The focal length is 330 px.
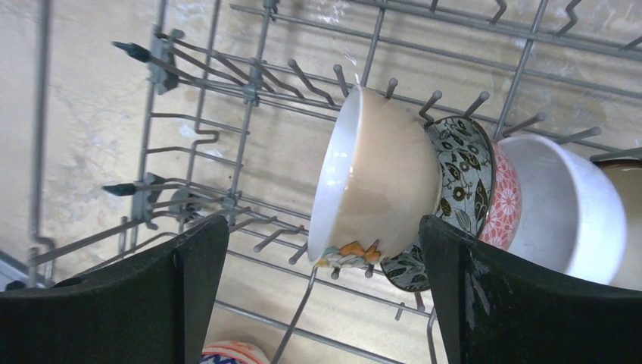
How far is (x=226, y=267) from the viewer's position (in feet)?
1.16

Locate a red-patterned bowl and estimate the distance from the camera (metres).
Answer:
(504, 205), 0.166 metres

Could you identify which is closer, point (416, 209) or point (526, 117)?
point (416, 209)

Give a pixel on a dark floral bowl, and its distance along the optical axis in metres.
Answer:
(462, 175), 0.169 metres

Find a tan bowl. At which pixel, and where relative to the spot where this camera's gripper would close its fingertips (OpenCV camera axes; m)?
[378, 182], offset (0.026, -0.018, 0.009)

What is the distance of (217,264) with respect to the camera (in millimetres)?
133

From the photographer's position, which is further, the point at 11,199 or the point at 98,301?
the point at 11,199

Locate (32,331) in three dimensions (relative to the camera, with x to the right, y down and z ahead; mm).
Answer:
(-47, 23, 51)

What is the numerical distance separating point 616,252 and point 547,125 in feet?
0.49

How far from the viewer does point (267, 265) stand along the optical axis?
0.34 meters

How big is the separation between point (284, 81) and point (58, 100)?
0.26m

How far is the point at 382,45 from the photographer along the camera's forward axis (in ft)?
0.93

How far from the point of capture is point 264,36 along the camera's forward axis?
0.910ft

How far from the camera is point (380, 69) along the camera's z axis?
0.940 ft

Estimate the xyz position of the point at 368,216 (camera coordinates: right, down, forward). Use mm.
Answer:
(21, 14, 162)

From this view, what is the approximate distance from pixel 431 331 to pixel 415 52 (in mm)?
265

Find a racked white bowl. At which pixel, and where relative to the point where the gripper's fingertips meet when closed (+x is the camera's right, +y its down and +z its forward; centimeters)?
(560, 205), offset (11.9, -0.6, 1.3)

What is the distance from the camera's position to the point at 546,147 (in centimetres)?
17.8

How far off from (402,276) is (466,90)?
171 millimetres

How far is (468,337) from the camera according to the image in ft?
0.32

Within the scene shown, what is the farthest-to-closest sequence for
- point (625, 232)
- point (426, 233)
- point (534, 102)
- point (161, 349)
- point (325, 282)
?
point (325, 282)
point (534, 102)
point (625, 232)
point (426, 233)
point (161, 349)
